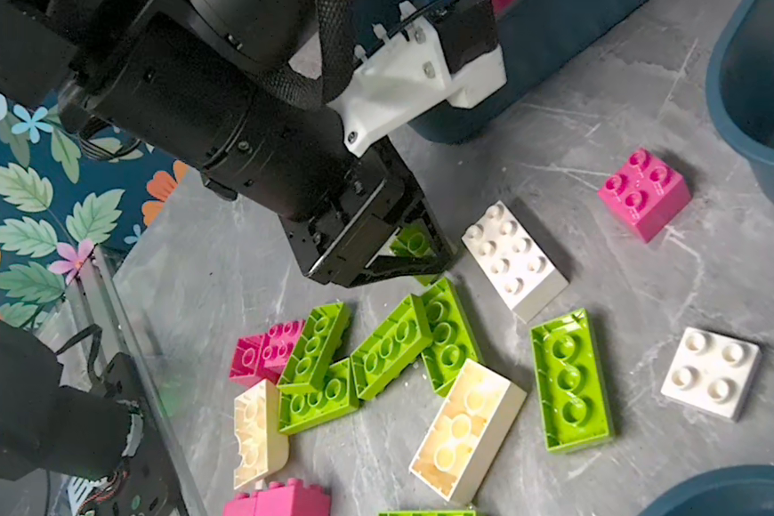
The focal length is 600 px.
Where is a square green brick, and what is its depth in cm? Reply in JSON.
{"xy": [564, 345], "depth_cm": 30.6}
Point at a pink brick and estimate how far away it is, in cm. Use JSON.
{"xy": [647, 194], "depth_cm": 29.7}
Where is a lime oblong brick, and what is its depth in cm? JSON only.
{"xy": [326, 323], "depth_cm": 41.1}
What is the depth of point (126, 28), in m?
0.21
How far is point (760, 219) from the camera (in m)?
0.28
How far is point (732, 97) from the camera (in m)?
0.25
